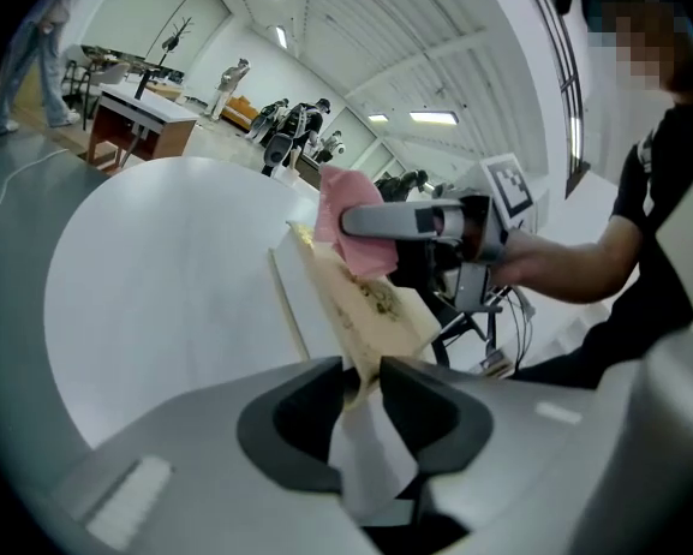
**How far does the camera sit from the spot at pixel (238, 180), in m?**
0.245 m.

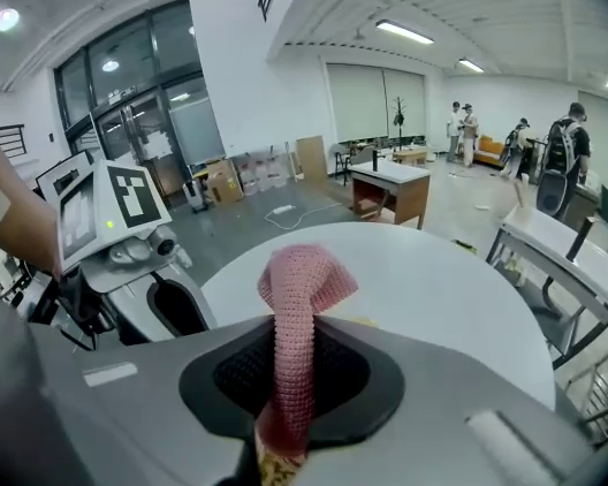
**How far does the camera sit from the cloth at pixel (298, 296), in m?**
0.085 m.

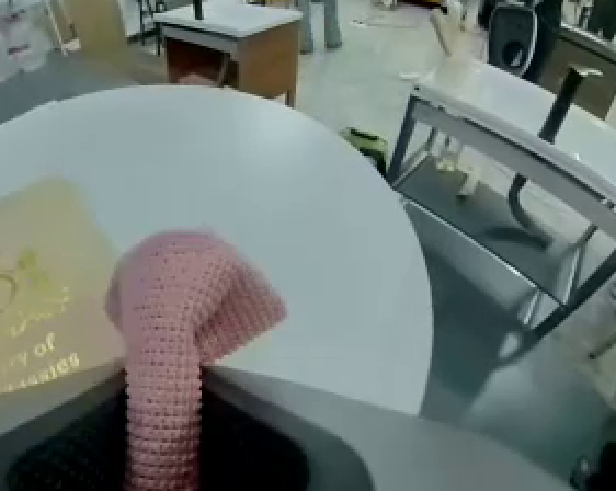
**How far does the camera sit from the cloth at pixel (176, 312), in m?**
0.081 m.

